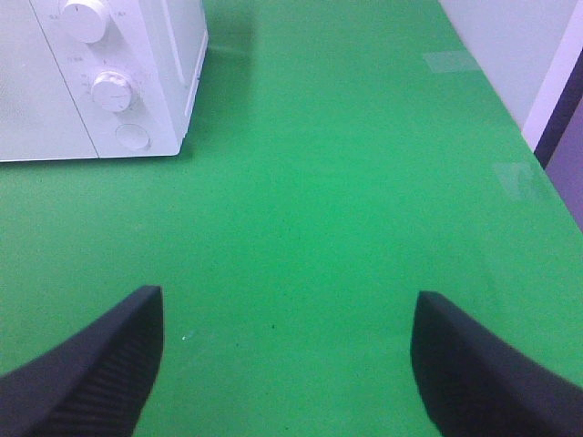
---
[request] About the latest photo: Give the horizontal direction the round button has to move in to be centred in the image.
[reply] right
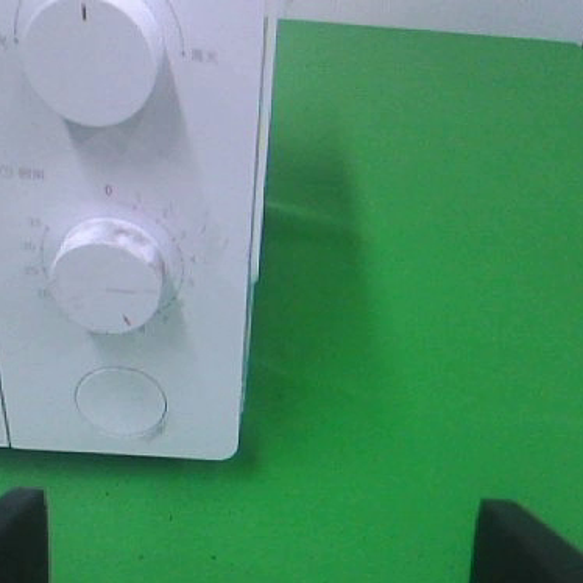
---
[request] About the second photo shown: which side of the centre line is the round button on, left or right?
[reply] left
